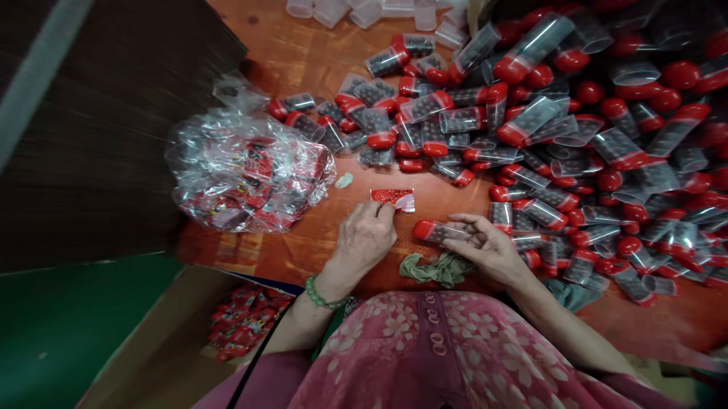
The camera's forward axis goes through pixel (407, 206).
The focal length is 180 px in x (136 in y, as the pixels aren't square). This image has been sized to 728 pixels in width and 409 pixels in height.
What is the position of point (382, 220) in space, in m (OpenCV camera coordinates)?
(-0.030, 0.022, 0.224)

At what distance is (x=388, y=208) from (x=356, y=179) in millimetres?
97

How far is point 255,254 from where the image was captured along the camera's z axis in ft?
0.963

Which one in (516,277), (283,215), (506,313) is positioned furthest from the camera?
(283,215)

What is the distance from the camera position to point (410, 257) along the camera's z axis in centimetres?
29.6

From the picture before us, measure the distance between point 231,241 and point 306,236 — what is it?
11.8cm

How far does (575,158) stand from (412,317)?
1.157ft

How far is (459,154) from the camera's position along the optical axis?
11.47 inches

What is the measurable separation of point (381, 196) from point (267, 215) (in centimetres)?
17.8

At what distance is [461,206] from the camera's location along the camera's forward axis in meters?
0.307

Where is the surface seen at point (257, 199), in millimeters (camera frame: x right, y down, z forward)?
(-219, -14, 269)

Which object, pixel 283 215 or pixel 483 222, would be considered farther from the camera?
pixel 283 215

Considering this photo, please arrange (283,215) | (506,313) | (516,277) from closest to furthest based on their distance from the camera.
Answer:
(516,277) < (506,313) < (283,215)

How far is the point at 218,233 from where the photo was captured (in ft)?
0.966

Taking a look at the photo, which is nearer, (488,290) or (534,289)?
(534,289)

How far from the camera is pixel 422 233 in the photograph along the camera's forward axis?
0.242m

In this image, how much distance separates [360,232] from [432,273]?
142 mm

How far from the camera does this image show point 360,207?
0.244 meters

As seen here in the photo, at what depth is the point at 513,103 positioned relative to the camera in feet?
0.796

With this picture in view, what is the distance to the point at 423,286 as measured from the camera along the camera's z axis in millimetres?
303

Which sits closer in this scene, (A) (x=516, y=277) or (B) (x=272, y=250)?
(A) (x=516, y=277)

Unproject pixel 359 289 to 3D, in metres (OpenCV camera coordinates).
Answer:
(-0.077, 0.181, 0.302)

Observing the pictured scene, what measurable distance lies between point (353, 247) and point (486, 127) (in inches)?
10.70
